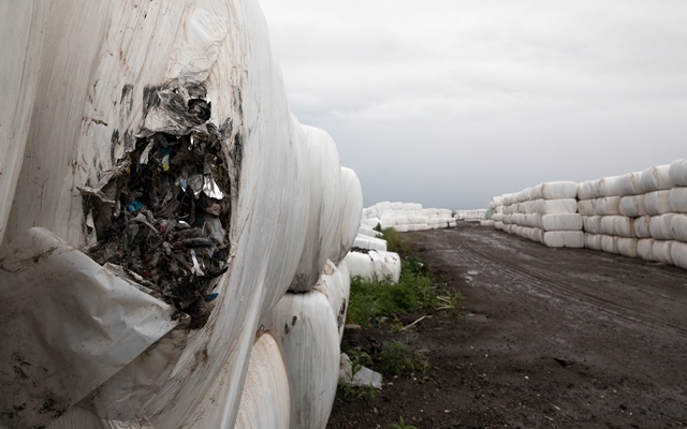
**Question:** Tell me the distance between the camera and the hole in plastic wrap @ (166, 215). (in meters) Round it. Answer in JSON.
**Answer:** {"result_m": 1.4}

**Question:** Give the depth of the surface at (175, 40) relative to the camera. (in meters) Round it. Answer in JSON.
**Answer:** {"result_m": 1.5}

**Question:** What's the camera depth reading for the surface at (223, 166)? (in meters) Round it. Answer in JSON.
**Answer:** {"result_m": 1.4}

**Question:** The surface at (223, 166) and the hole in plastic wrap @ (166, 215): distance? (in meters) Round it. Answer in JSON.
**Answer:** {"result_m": 0.2}

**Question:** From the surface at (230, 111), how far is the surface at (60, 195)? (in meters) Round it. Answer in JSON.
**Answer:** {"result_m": 0.5}

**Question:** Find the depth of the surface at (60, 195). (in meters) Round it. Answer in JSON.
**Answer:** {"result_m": 1.4}

